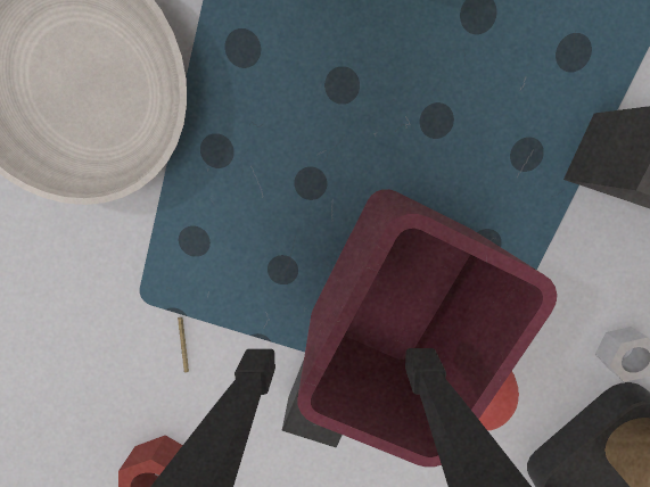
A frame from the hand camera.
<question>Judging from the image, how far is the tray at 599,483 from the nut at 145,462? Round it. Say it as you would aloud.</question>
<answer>Eleven inches.</answer>
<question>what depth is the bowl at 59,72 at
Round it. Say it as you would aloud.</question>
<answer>Eight inches.</answer>
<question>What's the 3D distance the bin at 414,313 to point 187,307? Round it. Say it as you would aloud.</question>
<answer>Five inches.</answer>
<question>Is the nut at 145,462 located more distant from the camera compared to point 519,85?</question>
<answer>Yes.</answer>
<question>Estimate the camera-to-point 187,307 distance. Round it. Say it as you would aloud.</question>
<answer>Nine inches.</answer>
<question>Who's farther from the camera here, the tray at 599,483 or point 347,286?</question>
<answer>The tray at 599,483.</answer>
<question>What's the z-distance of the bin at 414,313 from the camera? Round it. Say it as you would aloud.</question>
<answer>Nine inches.</answer>
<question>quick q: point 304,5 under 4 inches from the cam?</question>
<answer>No.</answer>
